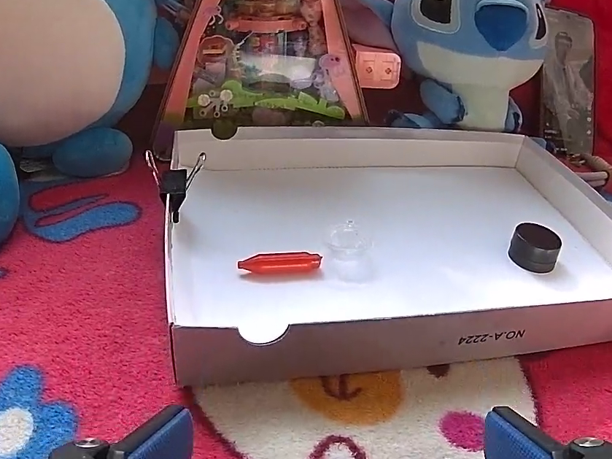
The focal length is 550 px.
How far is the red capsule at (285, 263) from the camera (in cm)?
30.8
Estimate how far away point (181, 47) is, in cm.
37.3
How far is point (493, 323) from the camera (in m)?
0.249
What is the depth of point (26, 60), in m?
0.300
